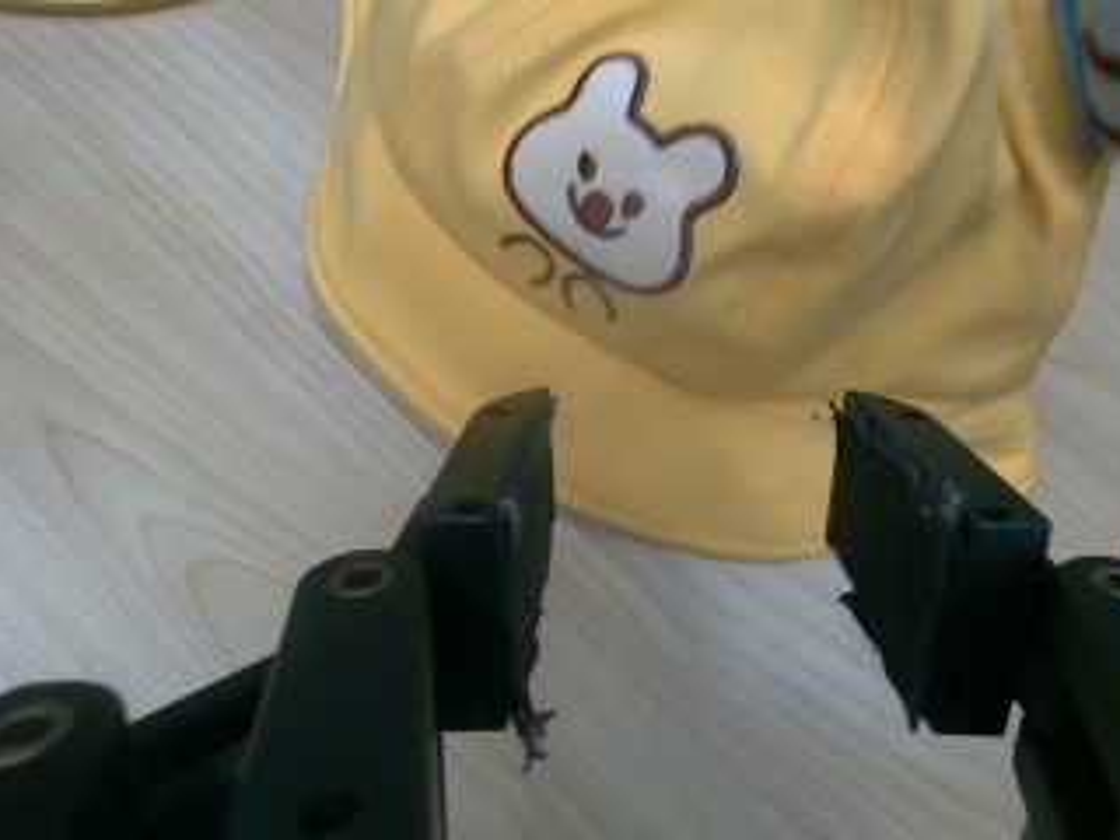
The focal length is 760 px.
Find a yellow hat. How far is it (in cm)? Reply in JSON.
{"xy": [698, 211], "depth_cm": 14.0}
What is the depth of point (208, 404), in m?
0.182
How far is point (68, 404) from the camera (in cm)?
17.4
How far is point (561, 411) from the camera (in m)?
0.189
